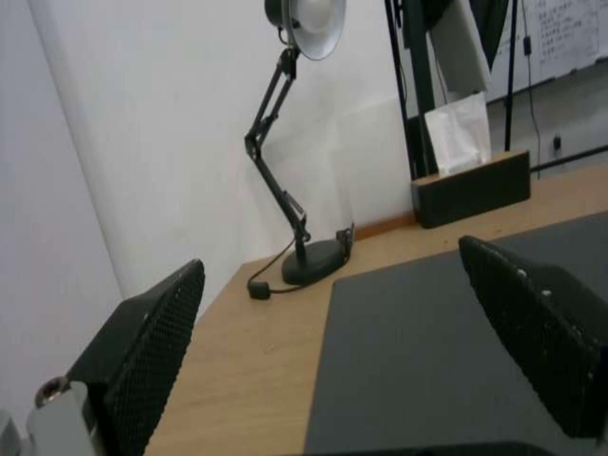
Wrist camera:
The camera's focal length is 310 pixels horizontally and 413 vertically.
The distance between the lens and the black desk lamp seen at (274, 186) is 0.733m.
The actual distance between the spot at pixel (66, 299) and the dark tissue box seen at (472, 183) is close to 0.984m.
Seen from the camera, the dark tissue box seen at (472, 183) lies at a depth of 0.664m.
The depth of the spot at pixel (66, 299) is 0.775m.
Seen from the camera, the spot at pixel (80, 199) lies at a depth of 0.861m.
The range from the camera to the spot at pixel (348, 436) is 0.299m.
